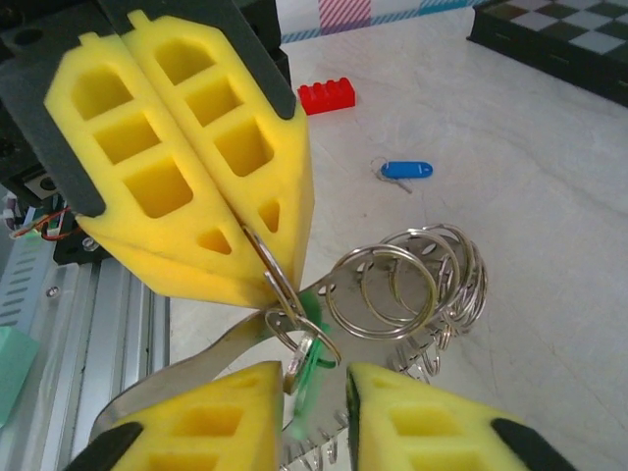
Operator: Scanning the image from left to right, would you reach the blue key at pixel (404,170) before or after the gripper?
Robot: after
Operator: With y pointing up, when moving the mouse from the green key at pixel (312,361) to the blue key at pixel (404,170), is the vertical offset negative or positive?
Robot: positive
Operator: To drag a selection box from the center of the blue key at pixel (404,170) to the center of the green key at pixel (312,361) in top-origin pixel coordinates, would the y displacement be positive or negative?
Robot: positive
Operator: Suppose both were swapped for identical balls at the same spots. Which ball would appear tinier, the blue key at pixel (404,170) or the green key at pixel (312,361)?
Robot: the blue key
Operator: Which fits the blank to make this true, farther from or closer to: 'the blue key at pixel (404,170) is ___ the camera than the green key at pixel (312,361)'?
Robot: farther from
